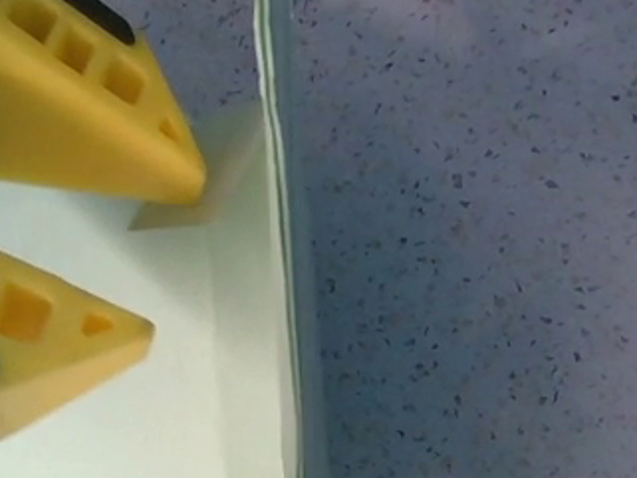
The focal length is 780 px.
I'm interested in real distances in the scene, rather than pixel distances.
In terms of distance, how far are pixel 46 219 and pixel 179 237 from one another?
54 millimetres

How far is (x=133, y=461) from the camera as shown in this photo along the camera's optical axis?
0.255m

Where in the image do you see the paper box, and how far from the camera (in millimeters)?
(135,445), 256 millimeters

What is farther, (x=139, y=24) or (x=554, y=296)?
(x=139, y=24)

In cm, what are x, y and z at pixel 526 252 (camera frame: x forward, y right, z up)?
(24.1, 6.4, -0.4)

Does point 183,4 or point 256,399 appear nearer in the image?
point 256,399

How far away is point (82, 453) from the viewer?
0.852 ft

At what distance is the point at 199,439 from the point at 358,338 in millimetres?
62

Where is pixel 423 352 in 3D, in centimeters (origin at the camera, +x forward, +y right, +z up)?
(24.4, 3.3, -3.6)

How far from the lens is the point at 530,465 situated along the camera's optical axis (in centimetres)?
23.2

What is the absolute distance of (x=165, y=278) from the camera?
0.854 ft

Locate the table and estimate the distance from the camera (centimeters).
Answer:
[606, 191], 23.8 centimeters

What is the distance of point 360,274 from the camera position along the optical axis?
0.252 m

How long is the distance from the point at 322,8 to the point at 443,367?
12.6cm

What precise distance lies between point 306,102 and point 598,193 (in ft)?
0.320

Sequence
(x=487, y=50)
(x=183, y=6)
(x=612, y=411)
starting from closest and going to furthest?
(x=612, y=411) < (x=487, y=50) < (x=183, y=6)

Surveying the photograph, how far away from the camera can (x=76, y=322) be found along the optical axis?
14.6 centimetres

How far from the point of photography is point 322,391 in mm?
246

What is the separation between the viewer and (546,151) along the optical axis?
0.800 ft
